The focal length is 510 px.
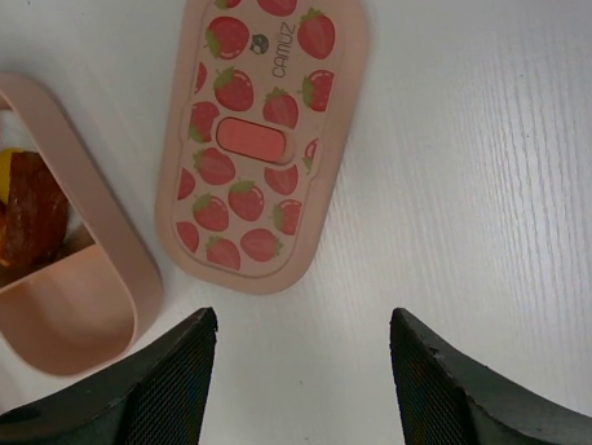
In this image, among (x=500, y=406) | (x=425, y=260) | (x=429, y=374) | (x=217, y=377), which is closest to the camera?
(x=500, y=406)

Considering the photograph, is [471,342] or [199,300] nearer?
[471,342]

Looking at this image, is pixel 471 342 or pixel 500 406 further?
pixel 471 342

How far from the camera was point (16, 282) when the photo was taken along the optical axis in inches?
12.75

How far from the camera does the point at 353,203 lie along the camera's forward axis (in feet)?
0.973

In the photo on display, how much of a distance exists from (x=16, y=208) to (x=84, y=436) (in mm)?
278

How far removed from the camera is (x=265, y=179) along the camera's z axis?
0.295m

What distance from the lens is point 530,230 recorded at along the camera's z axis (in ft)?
0.917

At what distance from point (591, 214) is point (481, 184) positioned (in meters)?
0.061

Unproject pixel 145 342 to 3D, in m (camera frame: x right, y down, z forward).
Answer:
(-0.104, 0.083, 0.349)

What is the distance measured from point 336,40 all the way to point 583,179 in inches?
5.95

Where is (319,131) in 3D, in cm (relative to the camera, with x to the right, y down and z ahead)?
(1.3, -5.0, 28.2)

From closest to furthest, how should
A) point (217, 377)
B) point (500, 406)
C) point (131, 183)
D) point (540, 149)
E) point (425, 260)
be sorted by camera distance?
point (500, 406) < point (540, 149) < point (425, 260) < point (131, 183) < point (217, 377)

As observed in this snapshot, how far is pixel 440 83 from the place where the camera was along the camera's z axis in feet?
0.884

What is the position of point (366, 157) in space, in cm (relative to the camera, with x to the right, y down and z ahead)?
(4.0, -3.7, 28.8)

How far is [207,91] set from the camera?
289 millimetres

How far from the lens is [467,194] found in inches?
11.09

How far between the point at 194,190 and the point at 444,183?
14.6 centimetres

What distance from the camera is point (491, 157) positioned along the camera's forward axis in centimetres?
27.4

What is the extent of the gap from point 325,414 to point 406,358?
0.239 metres

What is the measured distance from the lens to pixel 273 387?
0.343 m

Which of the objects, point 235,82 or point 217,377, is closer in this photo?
point 235,82

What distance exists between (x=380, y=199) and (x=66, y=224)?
0.202m
